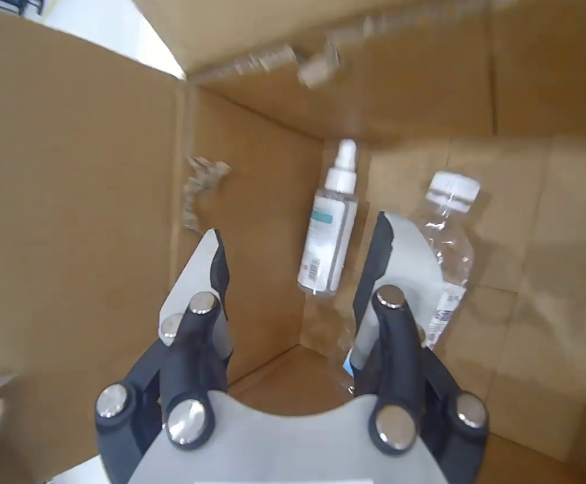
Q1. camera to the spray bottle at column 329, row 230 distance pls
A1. 0.246 meters.

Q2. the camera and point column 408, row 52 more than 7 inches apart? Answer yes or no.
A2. No.

